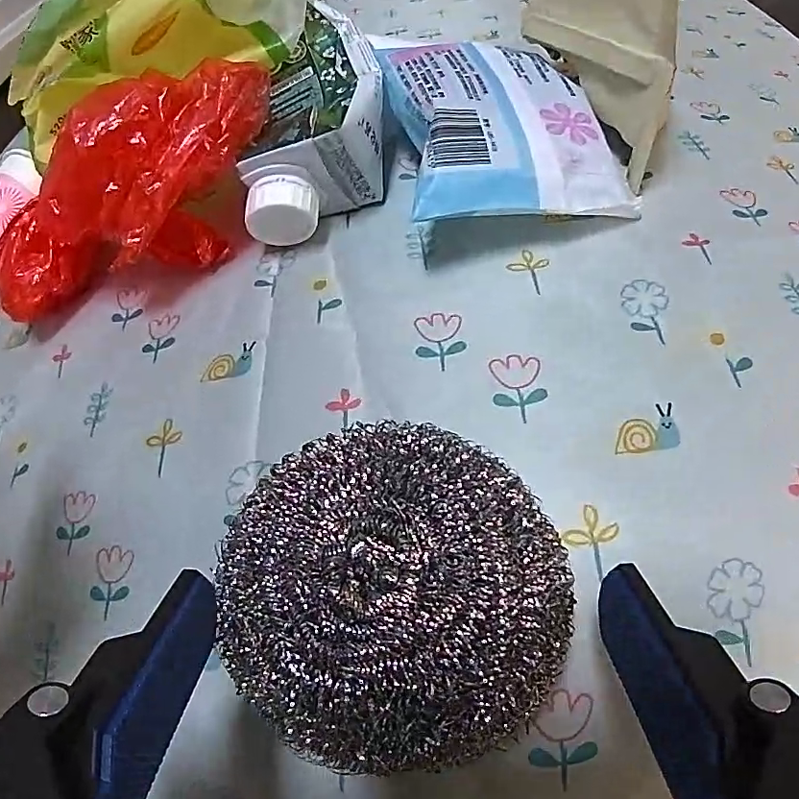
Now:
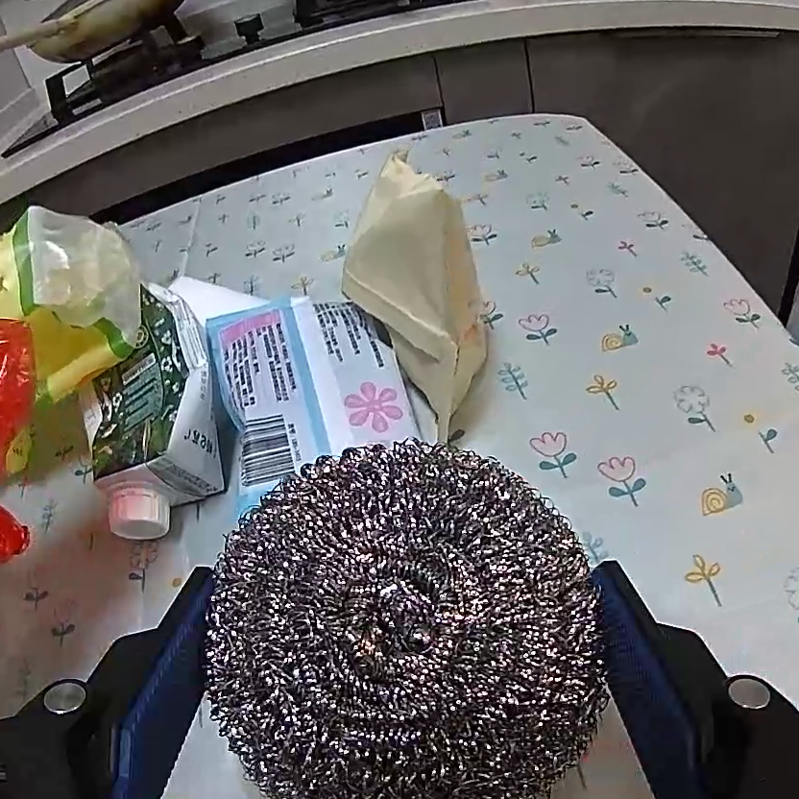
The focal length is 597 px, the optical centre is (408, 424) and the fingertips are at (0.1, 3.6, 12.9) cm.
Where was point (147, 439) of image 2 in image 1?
[314, 120]
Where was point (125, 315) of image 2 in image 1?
[288, 19]
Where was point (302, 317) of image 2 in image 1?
[483, 49]
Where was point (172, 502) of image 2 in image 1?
[322, 206]
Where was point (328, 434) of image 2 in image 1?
[527, 134]
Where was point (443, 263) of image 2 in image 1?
out of view
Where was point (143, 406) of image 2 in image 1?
[297, 110]
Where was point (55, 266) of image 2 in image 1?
out of view
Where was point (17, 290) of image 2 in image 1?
out of view
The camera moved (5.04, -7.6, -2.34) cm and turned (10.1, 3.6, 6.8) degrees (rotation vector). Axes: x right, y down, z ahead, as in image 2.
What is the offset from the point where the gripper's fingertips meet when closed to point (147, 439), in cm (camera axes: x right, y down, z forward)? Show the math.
Match in image 1: (314, 120)
Lens distortion: too large to triangulate
Depth: about 23.0 cm
Right of the camera: about -10.8 cm
Down from the camera: about 0.6 cm
Offset = (right, down, depth) - fingertips = (-10.8, 0.6, 23.0) - (0.1, 3.6, 12.9) = (-10.9, -3.0, 10.1) cm
Between the fingers? no
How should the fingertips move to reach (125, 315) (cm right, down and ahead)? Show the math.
Match in image 1: (288, 19)
Lens distortion: too large to triangulate
Depth: about 25.7 cm
Right of the camera: about -13.4 cm
Down from the camera: about -5.2 cm
Offset = (right, down, depth) - fingertips = (-13.4, -5.2, 25.7) - (0.1, 3.6, 12.9) = (-13.5, -8.8, 12.8) cm
Between the fingers? no
